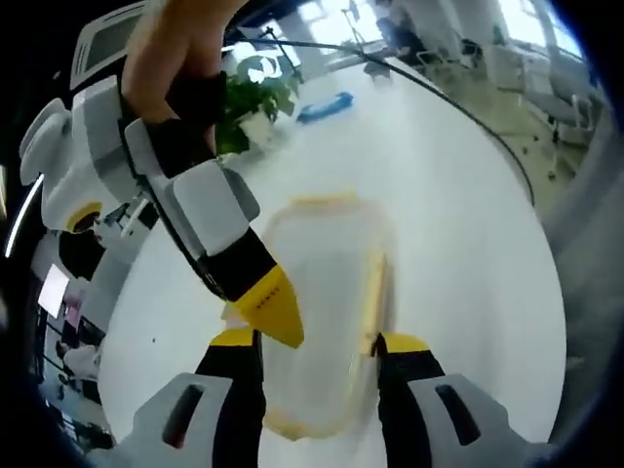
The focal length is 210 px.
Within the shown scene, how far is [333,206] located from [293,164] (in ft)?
0.61

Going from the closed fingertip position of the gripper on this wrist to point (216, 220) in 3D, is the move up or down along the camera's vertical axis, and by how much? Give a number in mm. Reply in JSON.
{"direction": "up", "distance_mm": 55}

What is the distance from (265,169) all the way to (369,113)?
28.5 cm

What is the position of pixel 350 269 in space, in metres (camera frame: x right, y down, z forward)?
(0.033, 0.034, 0.205)

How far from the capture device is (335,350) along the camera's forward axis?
16.0cm

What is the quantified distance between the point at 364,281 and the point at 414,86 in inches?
24.53

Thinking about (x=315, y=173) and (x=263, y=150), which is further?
(x=263, y=150)

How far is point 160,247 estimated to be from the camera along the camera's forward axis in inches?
21.00

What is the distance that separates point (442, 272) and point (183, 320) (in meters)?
0.37

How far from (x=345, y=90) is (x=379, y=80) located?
14.6 centimetres

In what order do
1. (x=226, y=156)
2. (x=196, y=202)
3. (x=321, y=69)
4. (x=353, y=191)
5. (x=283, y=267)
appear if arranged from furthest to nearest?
(x=321, y=69) → (x=226, y=156) → (x=353, y=191) → (x=283, y=267) → (x=196, y=202)

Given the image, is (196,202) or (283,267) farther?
(283,267)

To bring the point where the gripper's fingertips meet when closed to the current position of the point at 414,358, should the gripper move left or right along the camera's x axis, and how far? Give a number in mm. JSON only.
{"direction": "right", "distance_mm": 41}

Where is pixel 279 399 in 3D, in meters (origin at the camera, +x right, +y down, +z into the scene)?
(-0.036, 0.153, 0.147)

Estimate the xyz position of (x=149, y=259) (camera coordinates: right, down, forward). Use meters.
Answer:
(-0.578, 0.084, 0.536)

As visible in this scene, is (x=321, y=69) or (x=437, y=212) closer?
(x=437, y=212)

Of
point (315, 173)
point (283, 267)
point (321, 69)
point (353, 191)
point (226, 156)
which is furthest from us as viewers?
point (321, 69)

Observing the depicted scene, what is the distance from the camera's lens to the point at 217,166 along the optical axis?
0.206 feet

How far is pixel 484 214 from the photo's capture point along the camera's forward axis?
0.17m

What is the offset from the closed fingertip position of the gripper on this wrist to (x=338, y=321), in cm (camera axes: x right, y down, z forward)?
(2.2, 2.8, 5.2)

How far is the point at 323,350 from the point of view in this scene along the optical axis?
6.48 inches

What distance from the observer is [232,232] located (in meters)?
0.07

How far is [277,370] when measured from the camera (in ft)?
0.55

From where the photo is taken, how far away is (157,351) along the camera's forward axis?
0.828ft

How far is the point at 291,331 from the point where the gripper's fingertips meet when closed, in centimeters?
3.9

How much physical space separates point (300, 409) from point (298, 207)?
0.858 feet

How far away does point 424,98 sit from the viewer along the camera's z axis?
381 mm
